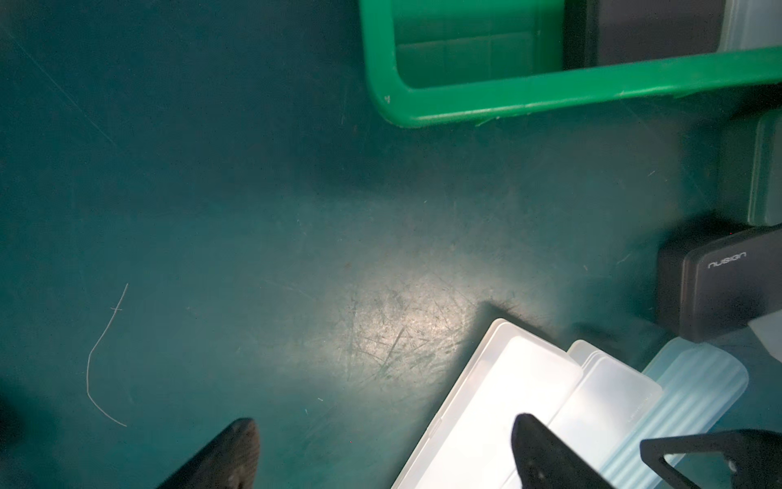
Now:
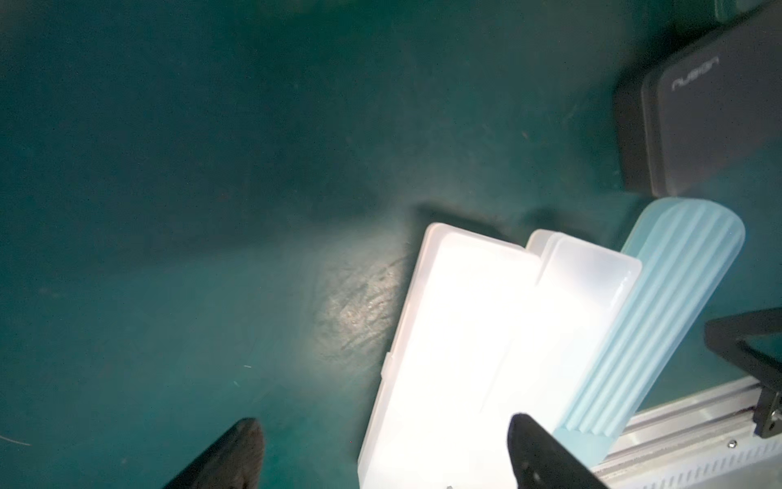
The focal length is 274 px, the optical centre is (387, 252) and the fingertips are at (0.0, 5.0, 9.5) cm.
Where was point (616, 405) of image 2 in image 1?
out of view
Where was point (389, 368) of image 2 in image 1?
[437, 428]
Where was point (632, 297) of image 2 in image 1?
[648, 413]
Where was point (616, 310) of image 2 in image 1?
[634, 422]
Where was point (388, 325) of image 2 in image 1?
[440, 389]
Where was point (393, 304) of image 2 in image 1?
[449, 373]
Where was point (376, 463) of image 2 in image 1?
out of view
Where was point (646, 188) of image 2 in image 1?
[674, 328]
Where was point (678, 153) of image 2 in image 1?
[705, 312]
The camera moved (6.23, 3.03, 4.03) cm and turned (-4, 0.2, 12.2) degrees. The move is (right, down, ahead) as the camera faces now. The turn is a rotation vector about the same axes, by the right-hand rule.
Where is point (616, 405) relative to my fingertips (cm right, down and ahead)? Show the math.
Match in image 1: out of view, so can't triangulate
Estimated depth ≈ 22.4 cm
Right of the camera ≈ 18.8 cm
Down from the camera ≈ 11.7 cm
Offset = (right, down, depth) - fingertips = (18.8, 11.7, 22.4) - (0.0, 5.0, 9.5) = (18.8, 6.7, 12.9) cm
If I closed now, would that point be between the fingertips? no
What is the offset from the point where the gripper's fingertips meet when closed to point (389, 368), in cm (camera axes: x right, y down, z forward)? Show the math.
Match in image 1: (437, 428)
Lens distortion: small
Without the rotation = (437, 428) rotated by (4, -0.2, -12.2) degrees = (467, 388)
Disparity in x = 467 - 389 = 78 px
Pixels from centre = 467 - 387 = 80 px
Depth = (focal length × move right - pixels from centre × move ahead) / disparity = (274 × 6.23 - 80 × 4.03) / 78 = (1707.02 - 322.4) / 78 = 1384.62 / 78 = 17.8 cm
Right of the camera ≈ 0.1 cm
Down from the camera ≈ 7.0 cm
Offset = (right, down, depth) - fingertips = (0.1, 7.0, 17.8) - (0.0, 5.0, 9.5) = (0.1, 2.0, 8.3) cm
If I closed now, would that point be between the fingertips? no
